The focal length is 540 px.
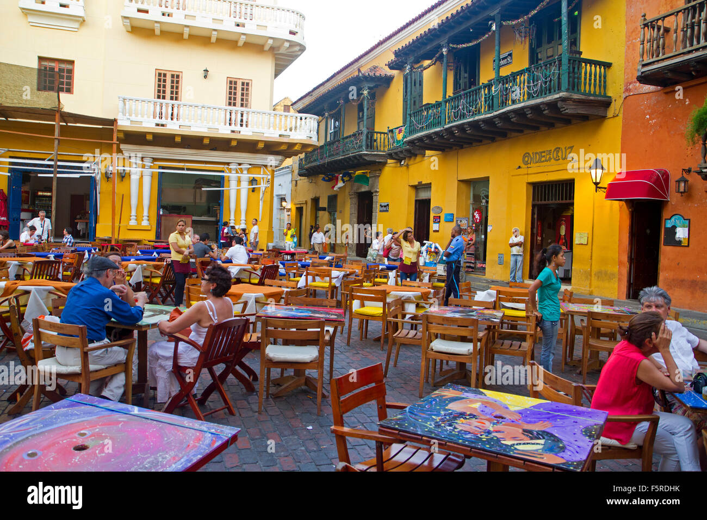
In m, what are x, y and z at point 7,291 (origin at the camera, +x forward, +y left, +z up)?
(6.57, 4.20, -0.39)

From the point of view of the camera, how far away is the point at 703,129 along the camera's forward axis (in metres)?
9.20

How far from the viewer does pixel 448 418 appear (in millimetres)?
2781

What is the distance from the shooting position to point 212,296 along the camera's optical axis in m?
4.98

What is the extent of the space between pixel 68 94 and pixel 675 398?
2008 centimetres

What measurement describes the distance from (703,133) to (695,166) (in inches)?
69.6

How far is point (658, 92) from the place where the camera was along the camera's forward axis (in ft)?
38.8

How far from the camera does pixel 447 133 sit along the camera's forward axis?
17.3m

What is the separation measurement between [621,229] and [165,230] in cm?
1536

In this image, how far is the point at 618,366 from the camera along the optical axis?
11.4 feet

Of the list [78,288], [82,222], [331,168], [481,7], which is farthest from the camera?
[331,168]

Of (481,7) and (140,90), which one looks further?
(140,90)

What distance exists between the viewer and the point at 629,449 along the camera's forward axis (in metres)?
3.38

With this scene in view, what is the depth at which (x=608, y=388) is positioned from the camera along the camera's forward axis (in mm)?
3484

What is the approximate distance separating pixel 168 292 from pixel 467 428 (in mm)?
8896

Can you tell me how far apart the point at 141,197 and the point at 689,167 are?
16.7m

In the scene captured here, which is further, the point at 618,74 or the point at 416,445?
the point at 618,74

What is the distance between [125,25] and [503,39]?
1272cm

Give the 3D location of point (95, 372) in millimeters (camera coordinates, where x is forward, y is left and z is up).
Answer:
(4246, 2023, -880)

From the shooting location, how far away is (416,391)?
18.9ft

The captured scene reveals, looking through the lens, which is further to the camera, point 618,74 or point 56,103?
point 56,103

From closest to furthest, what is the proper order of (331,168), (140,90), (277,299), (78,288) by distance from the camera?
(78,288), (277,299), (140,90), (331,168)

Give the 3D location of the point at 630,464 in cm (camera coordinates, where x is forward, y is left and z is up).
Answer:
(410, -209, -155)
